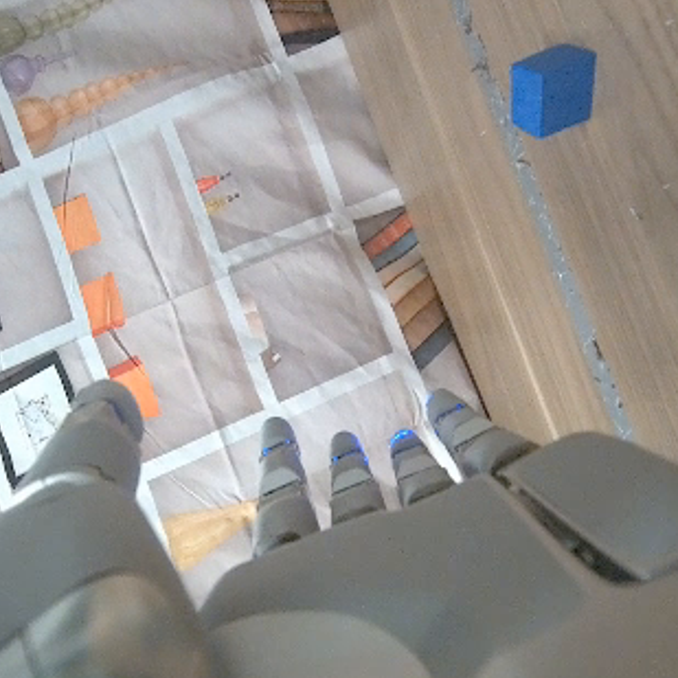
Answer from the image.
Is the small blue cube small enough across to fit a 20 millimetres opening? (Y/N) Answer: N.
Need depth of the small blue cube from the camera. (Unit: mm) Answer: 207 millimetres.
